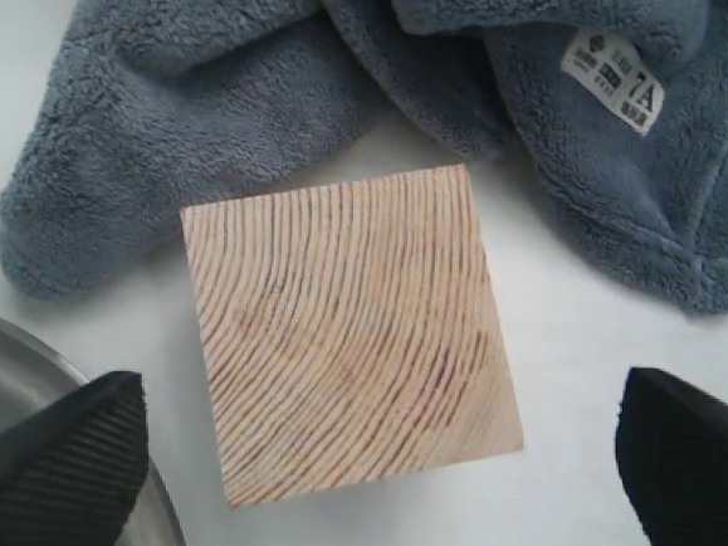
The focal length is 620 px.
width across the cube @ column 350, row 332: 3.0 inches
